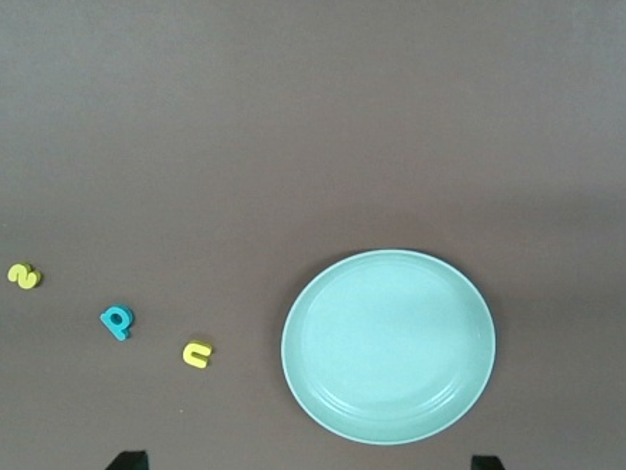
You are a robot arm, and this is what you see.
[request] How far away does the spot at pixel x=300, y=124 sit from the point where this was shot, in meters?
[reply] About 0.480 meters
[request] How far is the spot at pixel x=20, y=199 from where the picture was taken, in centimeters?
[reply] About 50.9 centimeters
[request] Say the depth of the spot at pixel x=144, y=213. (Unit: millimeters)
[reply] About 506 millimeters
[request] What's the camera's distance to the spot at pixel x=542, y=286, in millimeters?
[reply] About 502 millimeters
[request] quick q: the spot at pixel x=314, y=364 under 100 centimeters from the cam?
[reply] Yep
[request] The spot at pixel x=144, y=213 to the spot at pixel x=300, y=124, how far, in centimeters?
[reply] About 16.2 centimeters
